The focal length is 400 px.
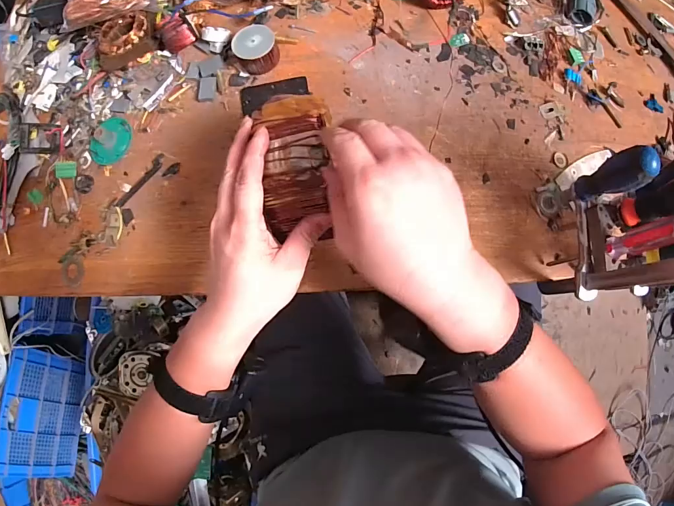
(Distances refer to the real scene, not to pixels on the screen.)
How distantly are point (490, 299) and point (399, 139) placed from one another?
116 millimetres

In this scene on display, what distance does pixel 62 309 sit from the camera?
1012 mm

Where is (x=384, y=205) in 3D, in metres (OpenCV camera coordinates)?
(0.027, -0.027, 0.226)

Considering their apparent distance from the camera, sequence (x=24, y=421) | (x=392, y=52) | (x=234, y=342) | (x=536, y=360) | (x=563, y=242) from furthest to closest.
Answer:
(x=24, y=421) > (x=392, y=52) > (x=563, y=242) > (x=234, y=342) > (x=536, y=360)

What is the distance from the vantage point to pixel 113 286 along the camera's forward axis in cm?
45.0

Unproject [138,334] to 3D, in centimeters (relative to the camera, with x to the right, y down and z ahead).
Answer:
(-40.5, 16.7, 74.5)

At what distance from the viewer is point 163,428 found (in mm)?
300

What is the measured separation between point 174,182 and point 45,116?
0.286 metres

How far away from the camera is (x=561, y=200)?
0.409m

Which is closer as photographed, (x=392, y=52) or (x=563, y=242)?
(x=563, y=242)

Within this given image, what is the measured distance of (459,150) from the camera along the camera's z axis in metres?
0.429

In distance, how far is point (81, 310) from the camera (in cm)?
106.9

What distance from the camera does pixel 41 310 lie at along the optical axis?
902 millimetres

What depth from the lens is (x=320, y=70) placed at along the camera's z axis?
454 millimetres

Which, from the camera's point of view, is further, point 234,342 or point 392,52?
point 392,52

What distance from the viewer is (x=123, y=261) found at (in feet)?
1.464

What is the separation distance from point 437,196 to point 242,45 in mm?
327

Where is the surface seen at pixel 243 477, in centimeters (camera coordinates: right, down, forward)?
(-17.5, 44.0, 68.8)

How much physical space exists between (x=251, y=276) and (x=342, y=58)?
30.7cm

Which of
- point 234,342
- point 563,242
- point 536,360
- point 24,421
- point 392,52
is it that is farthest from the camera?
point 24,421

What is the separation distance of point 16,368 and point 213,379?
911mm

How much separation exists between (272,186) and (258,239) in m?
0.048
